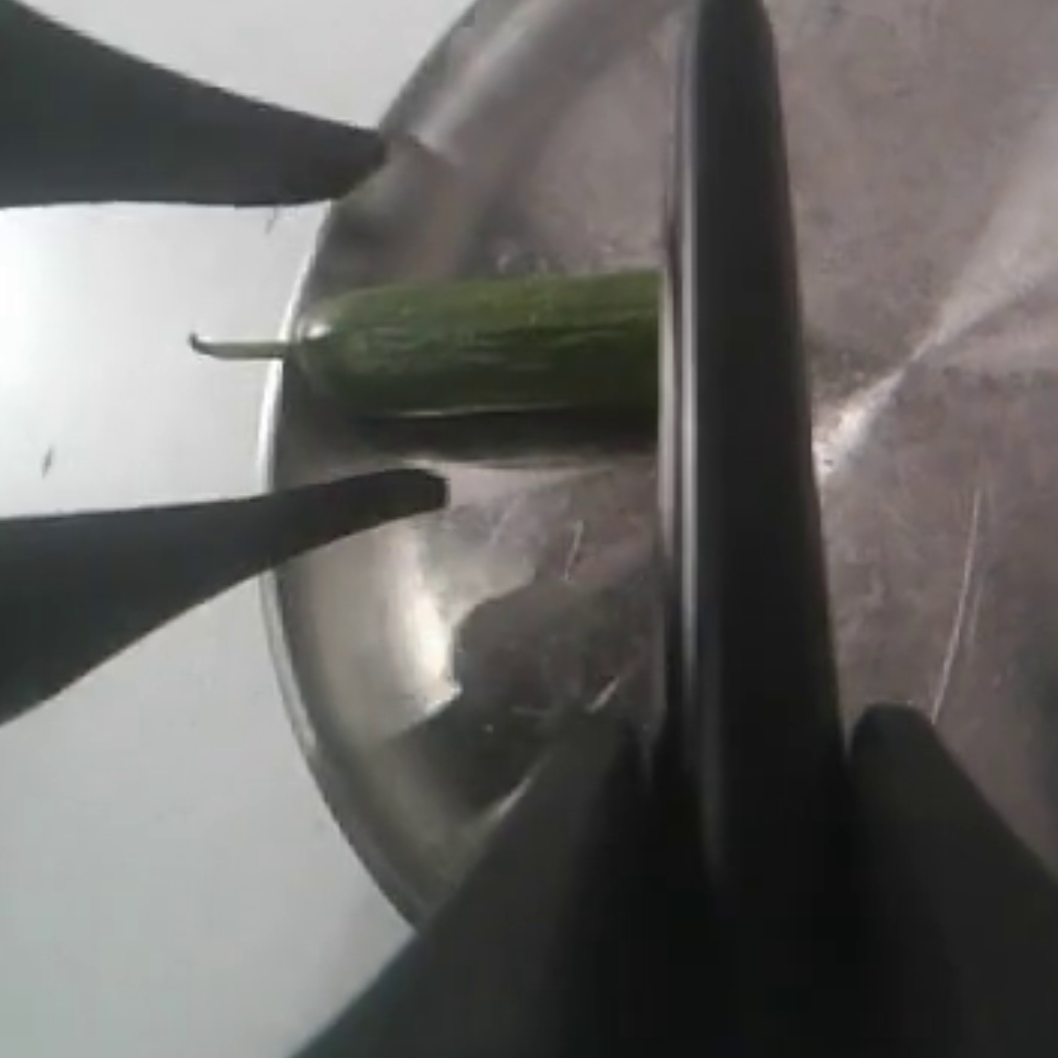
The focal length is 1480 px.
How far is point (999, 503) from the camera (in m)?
0.257
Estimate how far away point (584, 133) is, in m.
0.315
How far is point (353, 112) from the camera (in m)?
0.349
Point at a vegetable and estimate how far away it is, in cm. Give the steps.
Pixel: (539, 344)
Endpoints: (424, 283), (427, 412)
Apparent size = sqrt((427 - 424)^2 + (412 - 283)^2) = 129 px
Actual size: about 2.5 cm
Depth = focal length * actual size / apparent size = 1480 * 2.5 / 129 = 28.7 cm
